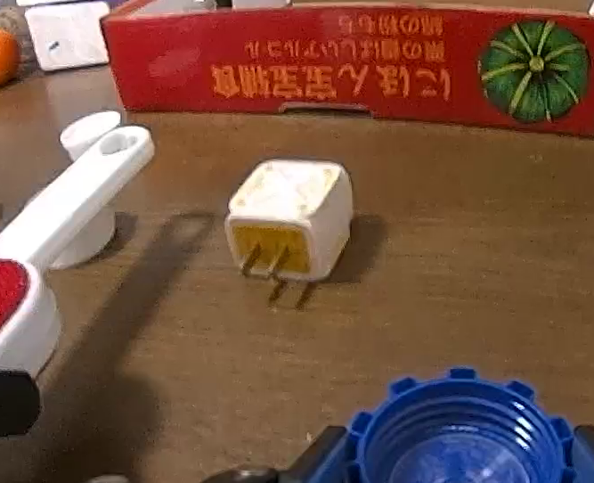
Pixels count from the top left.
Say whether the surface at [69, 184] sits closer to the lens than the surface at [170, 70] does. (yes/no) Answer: Yes
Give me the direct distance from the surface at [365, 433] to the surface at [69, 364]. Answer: Around 17.2 cm
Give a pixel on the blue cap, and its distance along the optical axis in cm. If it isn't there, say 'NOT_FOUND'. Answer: [459, 471], 13.3 cm
